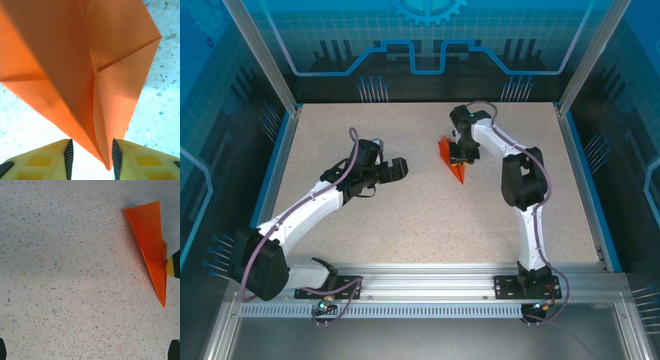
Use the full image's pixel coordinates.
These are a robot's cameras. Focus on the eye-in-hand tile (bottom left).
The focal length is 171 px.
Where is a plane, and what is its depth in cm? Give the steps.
Pixel: (149, 237)
Edges: (141, 205), (165, 305)
Apparent size = sqrt((165 - 141)^2 + (305 - 205)^2) = 103 px
Actual size ≈ 19.8 cm
Distance from the camera = focal length * actual size / apparent size = 171 * 19.8 / 103 = 32.9 cm
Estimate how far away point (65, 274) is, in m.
0.267
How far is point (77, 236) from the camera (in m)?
0.290
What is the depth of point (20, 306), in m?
0.232
